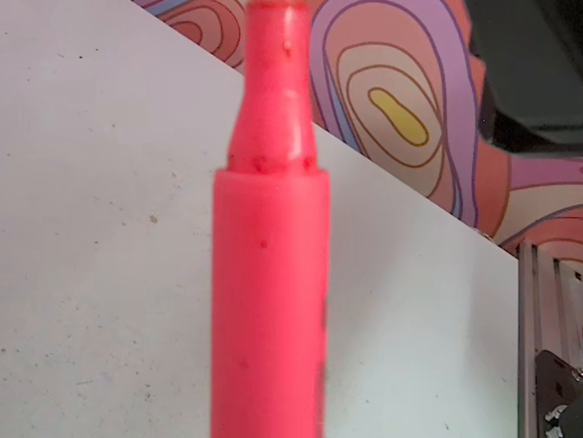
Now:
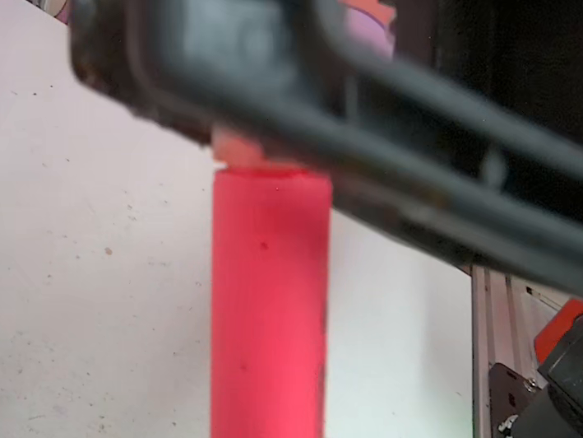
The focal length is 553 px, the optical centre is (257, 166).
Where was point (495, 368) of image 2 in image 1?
[541, 355]
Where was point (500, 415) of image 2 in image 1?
[547, 404]
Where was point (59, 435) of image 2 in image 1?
[106, 402]
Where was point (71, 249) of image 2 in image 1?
[117, 215]
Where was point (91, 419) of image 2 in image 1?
[137, 387]
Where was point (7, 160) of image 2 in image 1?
[54, 123]
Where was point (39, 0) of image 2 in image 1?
out of view
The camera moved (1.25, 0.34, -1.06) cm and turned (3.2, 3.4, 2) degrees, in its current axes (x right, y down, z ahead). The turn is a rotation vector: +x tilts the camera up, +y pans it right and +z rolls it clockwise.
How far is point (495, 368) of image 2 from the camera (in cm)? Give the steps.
Same point in image 1: (541, 355)
Lens distortion: small, but non-square pixels can throw off triangulation
Estimated depth ~ 52.0 cm
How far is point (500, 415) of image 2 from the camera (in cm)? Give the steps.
Same point in image 1: (547, 404)
Lens distortion: small, but non-square pixels can throw off triangulation
Estimated depth ~ 46.7 cm
